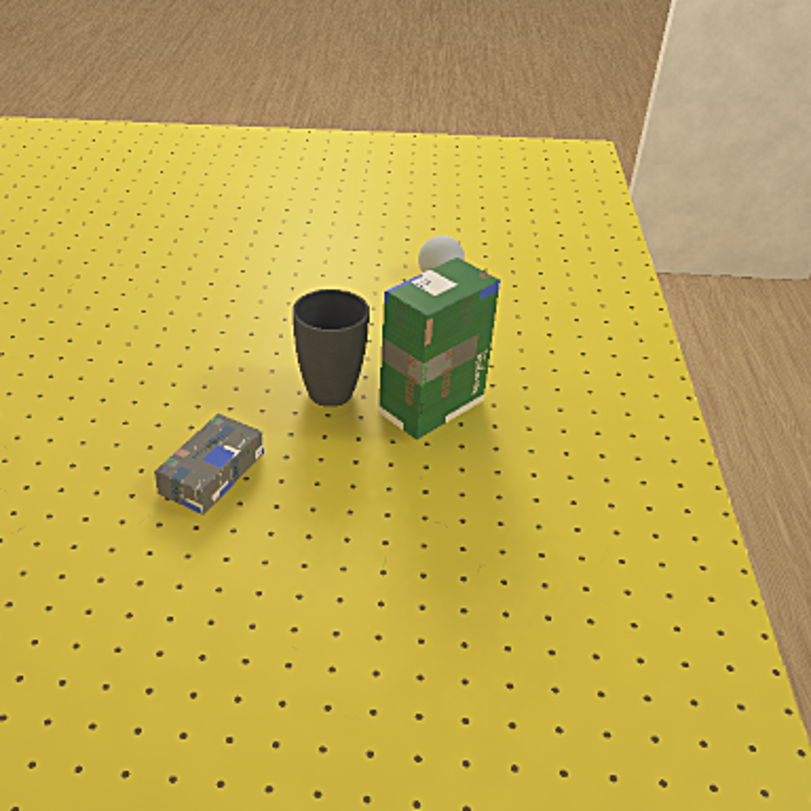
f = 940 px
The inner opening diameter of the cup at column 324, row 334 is 5.2 centimeters.
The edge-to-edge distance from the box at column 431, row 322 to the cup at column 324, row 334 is 1.6 centimeters.
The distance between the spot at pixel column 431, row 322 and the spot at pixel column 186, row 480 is 19.8 centimeters.
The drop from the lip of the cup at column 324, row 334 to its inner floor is 7.6 centimeters.
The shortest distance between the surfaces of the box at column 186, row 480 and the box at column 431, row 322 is 9.9 centimeters.
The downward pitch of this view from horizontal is 39 deg.
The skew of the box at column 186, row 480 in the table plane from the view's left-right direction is 63 deg.
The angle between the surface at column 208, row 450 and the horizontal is 0 deg.
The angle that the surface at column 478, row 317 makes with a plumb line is 0 deg.
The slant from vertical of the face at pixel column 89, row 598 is 90 deg.
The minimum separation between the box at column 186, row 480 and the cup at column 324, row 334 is 6.4 centimeters.
